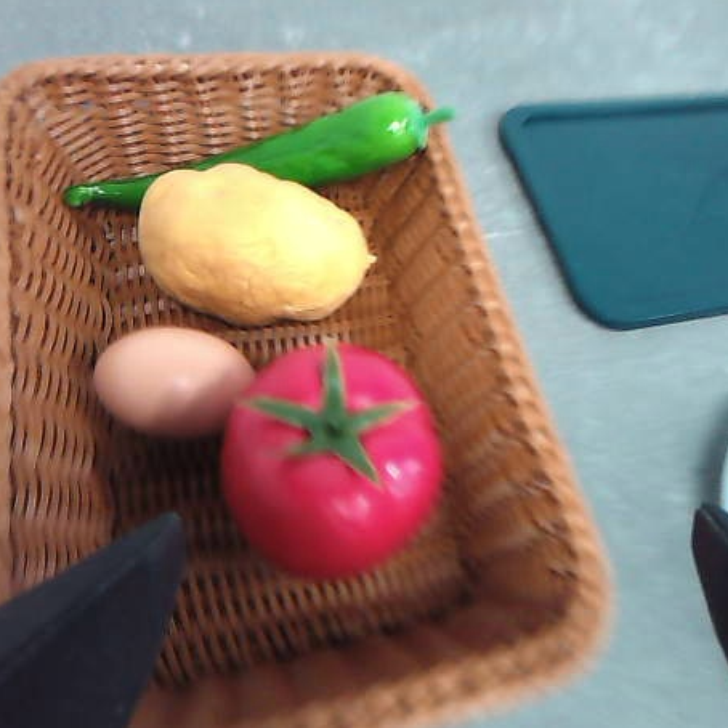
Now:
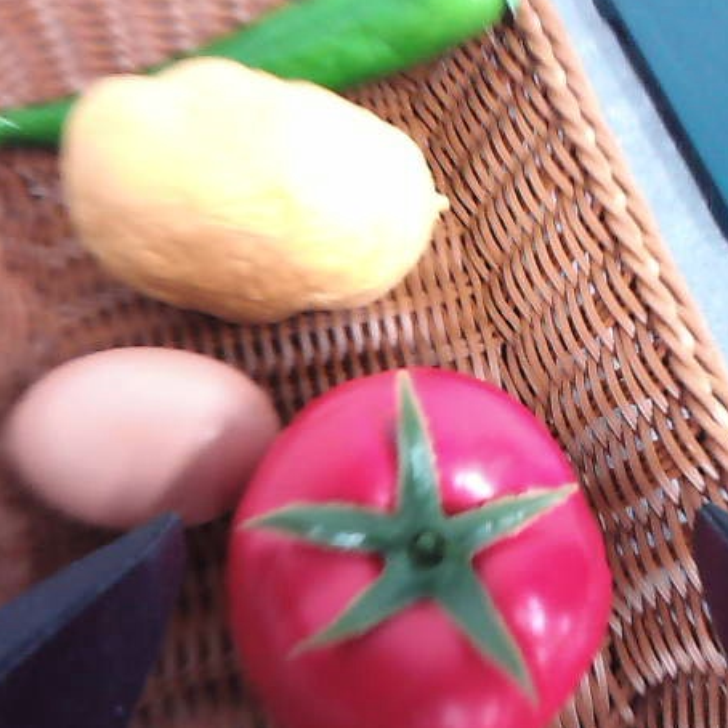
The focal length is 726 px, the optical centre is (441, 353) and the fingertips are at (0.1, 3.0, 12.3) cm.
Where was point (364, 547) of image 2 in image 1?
[301, 424]
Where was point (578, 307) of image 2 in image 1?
[452, 329]
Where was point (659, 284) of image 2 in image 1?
[496, 313]
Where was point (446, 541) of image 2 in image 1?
[345, 424]
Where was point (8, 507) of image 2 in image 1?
[85, 421]
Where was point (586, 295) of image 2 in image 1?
[456, 322]
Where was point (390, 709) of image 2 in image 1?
[307, 502]
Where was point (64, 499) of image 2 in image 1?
[125, 412]
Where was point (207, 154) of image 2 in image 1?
[229, 217]
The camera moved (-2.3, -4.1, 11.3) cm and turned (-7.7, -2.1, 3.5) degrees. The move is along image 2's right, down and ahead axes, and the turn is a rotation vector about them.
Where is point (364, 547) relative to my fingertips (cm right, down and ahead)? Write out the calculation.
Same point in image 1: (301, 424)
Lens distortion: small
Without the rotation = (301, 424) rotated by (7.7, 2.1, -3.5) degrees = (331, 334)
Parallax in y = 334 − 547 = -213 px
Pixels from centre = 334 − 353 = -19 px
Depth = (focal length × move down − pixels from centre × move ahead) ÷ parallax = (726 × (-4.1) − (-19) × 11.3) ÷ (-213) = (-2976.6 − (-214.7)) ÷ (-213) = -2761.9 ÷ (-213) = 13.0 cm
Right of the camera = (x − centre x) × depth ÷ focal length = (364 − 441) × 13.0 ÷ 726 = -1.4 cm
Down from the camera = (y − centre y) × depth ÷ focal length = (547 − 353) × 13.0 ÷ 726 = 3.5 cm
Offset = (right, down, depth) − fingertips = (-1.4, 3.5, 13.0) − (0.1, 3.0, 12.3) = (-1.5, 0.5, 0.7) cm
Would the fingertips close on that exact spot? yes
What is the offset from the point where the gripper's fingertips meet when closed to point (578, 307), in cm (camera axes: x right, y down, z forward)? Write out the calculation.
Same point in image 1: (452, 329)
Lens distortion: small
Without the rotation = (452, 329) rotated by (7.7, 2.1, -3.5) degrees = (474, 229)
Parallax in x = 474 − 578 = -104 px
Pixels from centre = 474 − 441 = 33 px
Depth = (focal length × move right − pixels from centre × move ahead) ÷ parallax = (726 × (-2.3) − 33 × 11.3) ÷ (-104) = (-1669.8 − 372.9) ÷ (-104) = -2042.7 ÷ (-104) = 19.6 cm
Right of the camera = (x − centre x) × depth ÷ focal length = (578 − 441) × 19.6 ÷ 726 = 3.7 cm
Down from the camera = (y − centre y) × depth ÷ focal length = (307 − 353) × 19.6 ÷ 726 = -1.2 cm
Offset = (right, down, depth) − fingertips = (3.7, -1.2, 19.6) − (0.1, 3.0, 12.3) = (3.6, -4.2, 7.3) cm
Would the fingertips close on that exact spot? no
